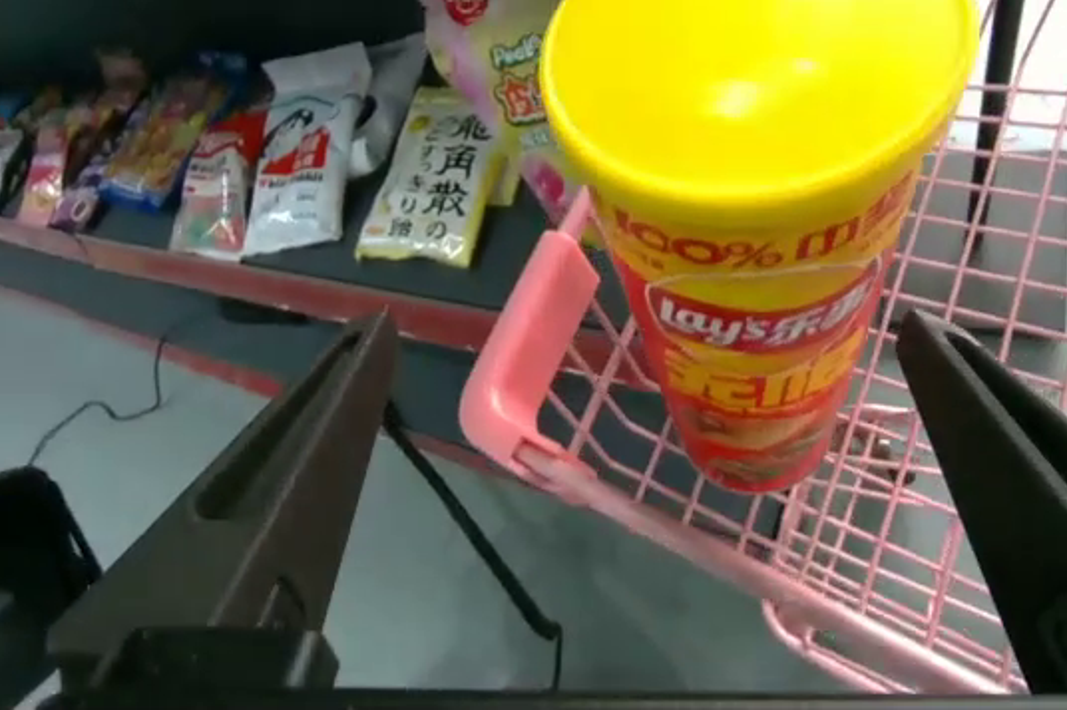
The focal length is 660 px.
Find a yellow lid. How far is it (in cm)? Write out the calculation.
Location: (737, 102)
Opposite edges: (548, 108), (952, 108)
Span in the image = 952 - 548 = 404 px
Real span ≈ 6.0 cm
Depth = focal length × real span / span in the image = 660 × 6.0 / 404 = 9.8 cm
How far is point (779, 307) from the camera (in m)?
0.124
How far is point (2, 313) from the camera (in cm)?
179.5
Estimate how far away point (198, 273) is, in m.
0.726
